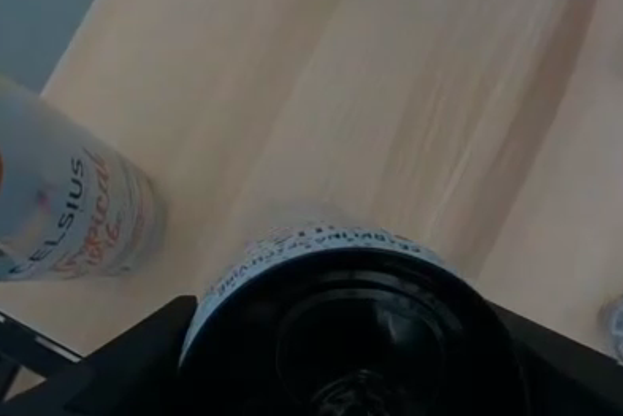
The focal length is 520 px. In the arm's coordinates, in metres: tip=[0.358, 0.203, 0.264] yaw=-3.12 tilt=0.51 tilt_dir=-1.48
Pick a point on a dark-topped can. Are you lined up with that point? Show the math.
Dark-topped can: at (346, 375)
Spot straight below the gripper: (345, 328)
Error right in the picture: about -0.002 m
Error up in the picture: about -0.007 m
Picture right, in the arm's axes = (cos(yaw), sin(yaw)) = (cos(-3.12), sin(-3.12)) = (-1.000, -0.022)
Picture up, in the arm's axes = (-sin(yaw), cos(yaw)) = (0.022, -1.000)
Move = error right * picture right + error up * picture up = -0.002 * (-1.000, -0.022) + (-0.007) * (0.022, -1.000) = (0.002, 0.007) m
Target = tip + move = (0.358, 0.203) + (0.002, 0.007) = (0.360, 0.210) m
Length of the move = sqrt(0.002^2 + 0.007^2) = 0.007 m
Lined up (within 0.02 m)? 0.007 < 0.02, so yes
